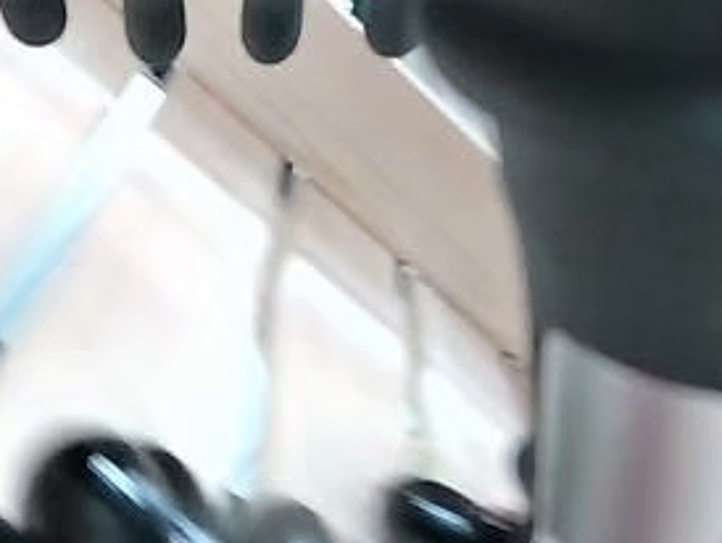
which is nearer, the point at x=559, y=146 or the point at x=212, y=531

point at x=559, y=146

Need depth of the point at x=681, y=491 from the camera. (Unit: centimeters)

8.1

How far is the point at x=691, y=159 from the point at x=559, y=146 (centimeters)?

0.9

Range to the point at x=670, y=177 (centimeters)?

6.2

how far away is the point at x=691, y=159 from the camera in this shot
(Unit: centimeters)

6.0

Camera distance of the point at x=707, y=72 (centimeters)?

5.7

